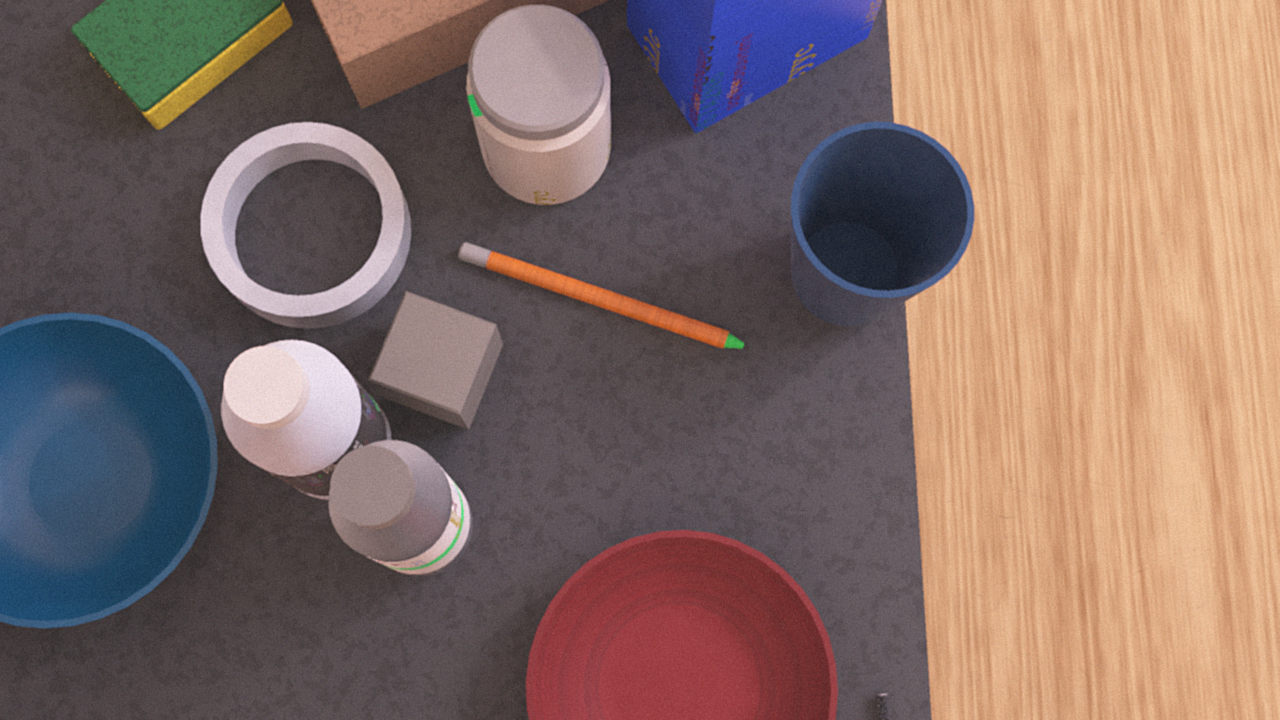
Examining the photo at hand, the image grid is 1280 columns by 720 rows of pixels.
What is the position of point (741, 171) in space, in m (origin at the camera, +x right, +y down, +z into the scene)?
(0.050, -0.094, 0.735)

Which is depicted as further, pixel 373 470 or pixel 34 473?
pixel 34 473

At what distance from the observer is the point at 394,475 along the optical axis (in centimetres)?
55.3

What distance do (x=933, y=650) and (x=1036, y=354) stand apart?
31.2 centimetres

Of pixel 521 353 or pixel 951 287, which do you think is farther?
pixel 951 287

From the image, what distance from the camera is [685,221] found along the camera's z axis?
2.391ft

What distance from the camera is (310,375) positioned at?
584 mm

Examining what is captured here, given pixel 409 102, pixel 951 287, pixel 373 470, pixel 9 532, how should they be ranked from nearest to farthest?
pixel 373 470, pixel 9 532, pixel 409 102, pixel 951 287

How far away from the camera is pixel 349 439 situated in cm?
61.1

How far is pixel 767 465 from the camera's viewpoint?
2.310 feet

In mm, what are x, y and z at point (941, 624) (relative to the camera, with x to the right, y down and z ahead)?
(289, 254, 1418)

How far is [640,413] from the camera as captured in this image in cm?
70.8

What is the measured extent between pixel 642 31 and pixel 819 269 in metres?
0.179

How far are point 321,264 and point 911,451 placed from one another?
299 mm

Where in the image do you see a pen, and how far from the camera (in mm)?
[599, 297], 711 mm

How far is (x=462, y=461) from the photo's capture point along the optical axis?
2.304 ft

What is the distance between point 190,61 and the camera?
0.710 meters

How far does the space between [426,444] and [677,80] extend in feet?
0.697
